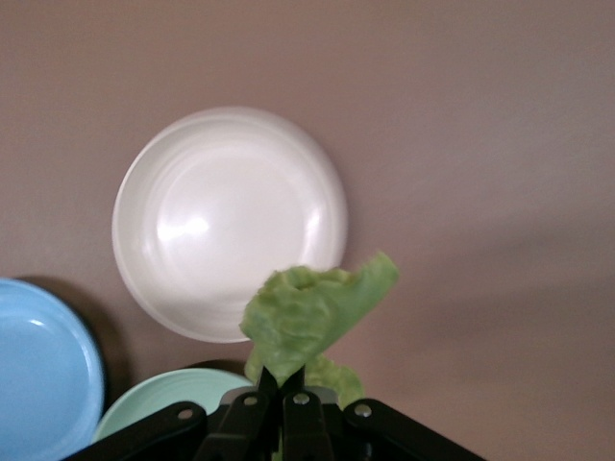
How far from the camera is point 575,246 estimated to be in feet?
1.08

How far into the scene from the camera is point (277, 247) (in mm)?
336

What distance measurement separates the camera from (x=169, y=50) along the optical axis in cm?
34.7

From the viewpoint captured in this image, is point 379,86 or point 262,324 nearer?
point 262,324

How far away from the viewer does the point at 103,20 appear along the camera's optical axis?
0.35 meters

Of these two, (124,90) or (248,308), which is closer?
(248,308)

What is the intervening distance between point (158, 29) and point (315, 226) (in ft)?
0.78

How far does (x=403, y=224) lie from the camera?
0.34m

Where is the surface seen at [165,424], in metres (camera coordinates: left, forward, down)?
(0.041, 0.104, 0.054)

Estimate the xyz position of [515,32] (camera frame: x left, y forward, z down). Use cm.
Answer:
(-18.6, 33.2, -18.1)

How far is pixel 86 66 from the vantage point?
351mm

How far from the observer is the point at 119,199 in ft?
1.06

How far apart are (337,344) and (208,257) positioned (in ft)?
0.47

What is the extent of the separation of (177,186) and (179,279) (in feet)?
0.28

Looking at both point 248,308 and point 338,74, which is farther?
point 338,74

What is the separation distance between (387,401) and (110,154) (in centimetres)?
34.6

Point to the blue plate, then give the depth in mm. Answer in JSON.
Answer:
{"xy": [39, 366], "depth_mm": 345}

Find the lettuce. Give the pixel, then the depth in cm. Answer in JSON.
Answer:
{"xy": [313, 317], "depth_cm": 12.9}

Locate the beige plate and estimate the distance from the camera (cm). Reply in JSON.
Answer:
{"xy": [230, 223], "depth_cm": 34.0}

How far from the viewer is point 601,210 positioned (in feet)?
1.08
